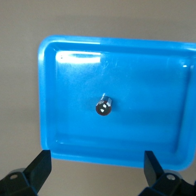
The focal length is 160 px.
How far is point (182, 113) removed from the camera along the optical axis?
332mm

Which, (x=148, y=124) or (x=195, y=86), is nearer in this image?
(x=195, y=86)

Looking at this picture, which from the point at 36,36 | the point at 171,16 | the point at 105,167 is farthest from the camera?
the point at 105,167

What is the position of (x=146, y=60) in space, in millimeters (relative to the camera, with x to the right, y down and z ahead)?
(99, -76, 320)

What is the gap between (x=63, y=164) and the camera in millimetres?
393

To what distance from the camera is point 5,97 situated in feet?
1.228

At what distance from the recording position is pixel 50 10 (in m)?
0.324

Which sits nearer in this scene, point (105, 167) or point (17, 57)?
point (17, 57)

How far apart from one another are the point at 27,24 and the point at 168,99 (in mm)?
333

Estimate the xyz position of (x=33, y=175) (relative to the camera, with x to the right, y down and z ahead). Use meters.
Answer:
(-0.048, 0.057, 0.118)

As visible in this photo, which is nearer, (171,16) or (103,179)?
(171,16)

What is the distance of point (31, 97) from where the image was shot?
36.7cm

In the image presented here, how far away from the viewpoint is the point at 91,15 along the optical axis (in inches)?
12.45

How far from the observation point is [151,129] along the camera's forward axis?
347mm

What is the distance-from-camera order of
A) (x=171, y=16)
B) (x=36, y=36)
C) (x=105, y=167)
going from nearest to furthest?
(x=171, y=16) → (x=36, y=36) → (x=105, y=167)

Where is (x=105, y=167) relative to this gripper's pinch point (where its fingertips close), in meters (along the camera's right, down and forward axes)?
(0.018, 0.104, 0.218)

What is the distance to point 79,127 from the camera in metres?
0.367

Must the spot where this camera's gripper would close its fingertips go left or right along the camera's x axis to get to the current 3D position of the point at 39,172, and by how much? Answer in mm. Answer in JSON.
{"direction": "left", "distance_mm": 46}

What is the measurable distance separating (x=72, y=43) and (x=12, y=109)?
0.215 meters

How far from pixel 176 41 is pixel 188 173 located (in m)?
0.303

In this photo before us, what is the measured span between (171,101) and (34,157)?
1.155 feet

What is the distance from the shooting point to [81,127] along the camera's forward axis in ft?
1.202

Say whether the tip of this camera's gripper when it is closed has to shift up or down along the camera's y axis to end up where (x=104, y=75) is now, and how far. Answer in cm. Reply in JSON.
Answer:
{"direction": "up", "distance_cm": 11.2}

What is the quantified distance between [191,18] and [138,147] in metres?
0.291

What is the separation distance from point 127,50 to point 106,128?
17.4 cm

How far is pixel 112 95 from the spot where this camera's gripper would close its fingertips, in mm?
195

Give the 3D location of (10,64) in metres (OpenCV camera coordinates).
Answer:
(-0.192, -0.072, 0.357)
